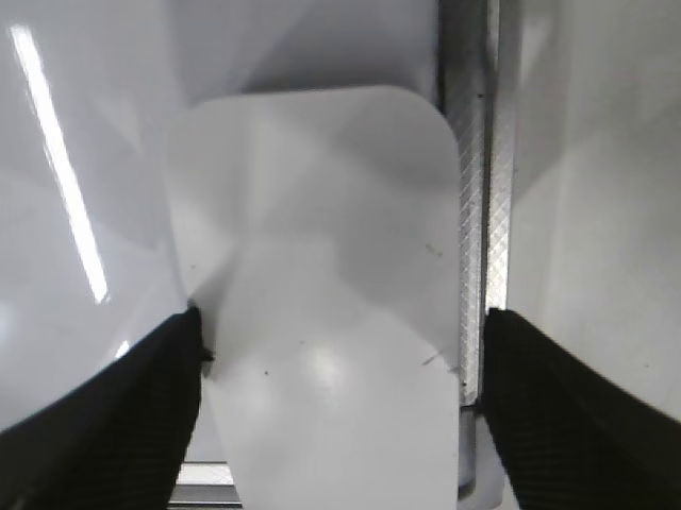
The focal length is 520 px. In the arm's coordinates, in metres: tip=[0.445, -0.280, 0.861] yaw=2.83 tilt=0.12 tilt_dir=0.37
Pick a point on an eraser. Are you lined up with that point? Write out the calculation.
Eraser: at (319, 266)
Spot straight below the gripper: (340, 328)
Gap right in the image ~ -0.005 m
Gap up in the image ~ 0.015 m
Image right, in the arm's axes = (cos(yaw), sin(yaw)) = (cos(2.83), sin(2.83)) = (-0.952, 0.307)
Image up, in the arm's axes = (-sin(yaw), cos(yaw)) = (-0.307, -0.952)
Move = gap right * image right + gap up * image up = -0.005 * (-0.952, 0.307) + 0.015 * (-0.307, -0.952) = (0.000, -0.016) m
Goal = tip + move = (0.445, -0.280) + (0.000, -0.016) = (0.445, -0.296) m
Length of the move = sqrt(0.000**2 + (-0.016)**2) = 0.016 m
Lined up (within 0.02 m)? 0.016 < 0.02, so yes
